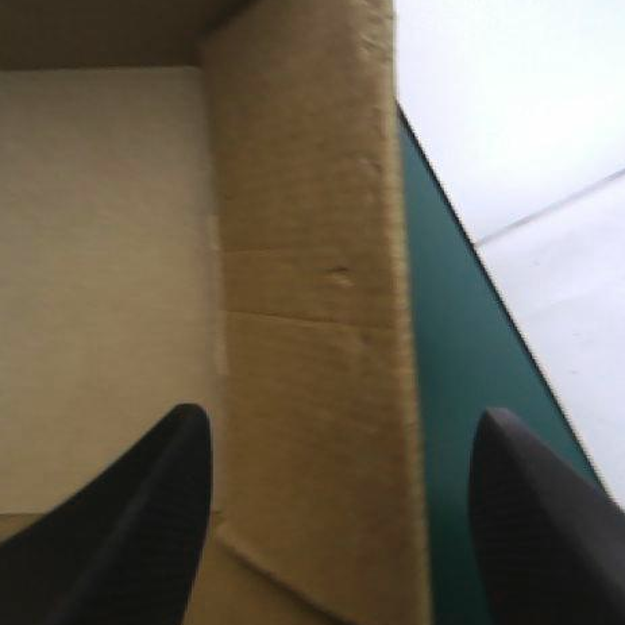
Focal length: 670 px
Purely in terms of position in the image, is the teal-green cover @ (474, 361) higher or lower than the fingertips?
In the image, the teal-green cover @ (474, 361) appears higher than the fingertips.
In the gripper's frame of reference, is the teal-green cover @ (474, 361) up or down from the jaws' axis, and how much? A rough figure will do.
Go 6 cm down.
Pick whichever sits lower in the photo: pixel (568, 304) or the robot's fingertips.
The robot's fingertips are lower in the photo.
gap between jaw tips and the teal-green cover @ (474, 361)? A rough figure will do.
The gap is 17 cm.
